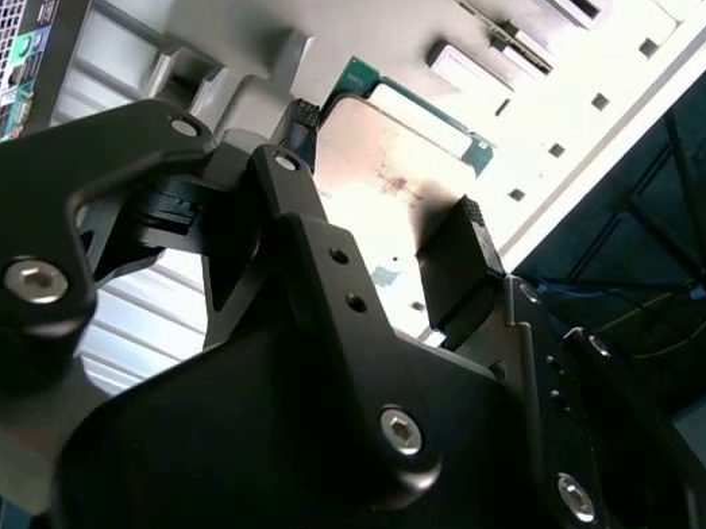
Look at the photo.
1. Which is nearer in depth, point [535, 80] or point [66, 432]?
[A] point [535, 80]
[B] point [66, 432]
B
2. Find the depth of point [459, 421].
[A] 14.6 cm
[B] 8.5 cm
B
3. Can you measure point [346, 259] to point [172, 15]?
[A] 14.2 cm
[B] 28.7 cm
B
